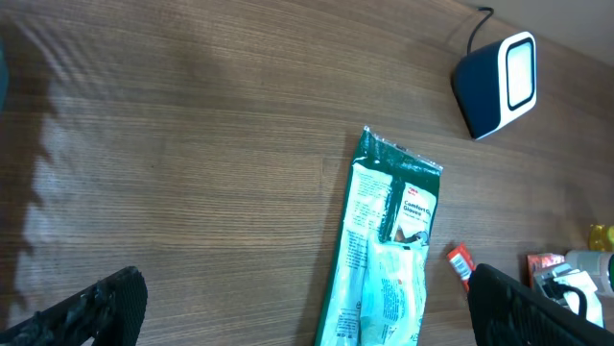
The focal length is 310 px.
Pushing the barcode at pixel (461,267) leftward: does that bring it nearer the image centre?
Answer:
yes
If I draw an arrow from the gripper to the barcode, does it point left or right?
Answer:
right
